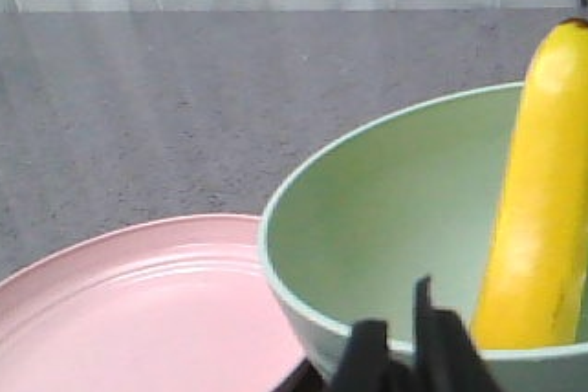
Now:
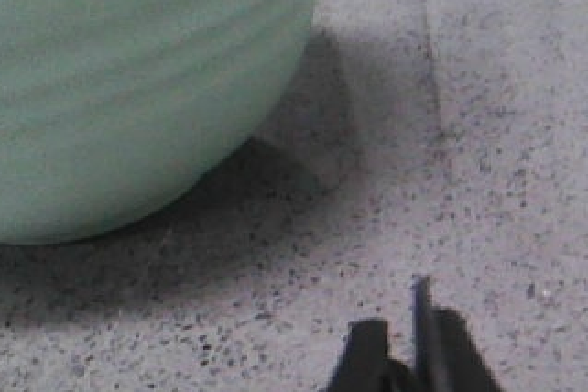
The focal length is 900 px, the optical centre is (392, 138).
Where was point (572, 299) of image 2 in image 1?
out of view
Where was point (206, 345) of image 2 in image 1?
out of view
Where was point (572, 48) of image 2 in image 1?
out of view
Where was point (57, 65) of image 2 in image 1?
out of view
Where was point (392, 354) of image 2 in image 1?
on the gripper
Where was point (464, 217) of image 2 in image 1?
out of view
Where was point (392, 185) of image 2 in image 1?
out of view
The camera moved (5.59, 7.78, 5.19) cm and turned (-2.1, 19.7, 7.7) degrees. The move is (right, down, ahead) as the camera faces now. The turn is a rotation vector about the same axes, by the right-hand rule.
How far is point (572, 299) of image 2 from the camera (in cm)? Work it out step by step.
Same point in image 1: out of view, so can't triangulate
Depth ~ 23.2 cm
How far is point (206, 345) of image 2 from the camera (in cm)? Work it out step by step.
Same point in image 1: out of view, so can't triangulate
Depth ~ 23.4 cm
